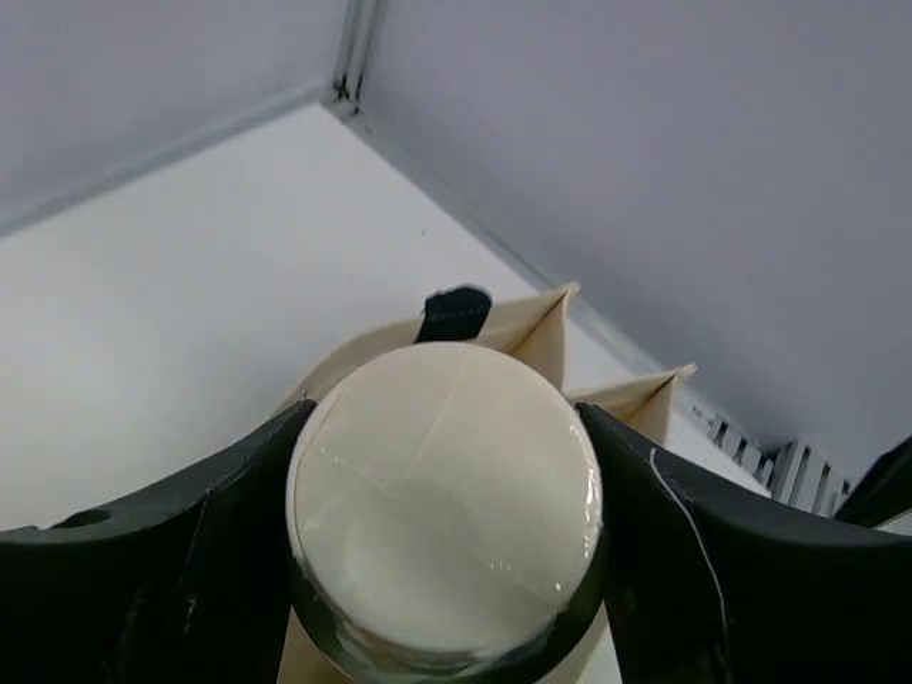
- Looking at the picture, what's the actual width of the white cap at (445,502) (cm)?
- ~5.3 cm
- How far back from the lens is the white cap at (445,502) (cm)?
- ~9.1 cm
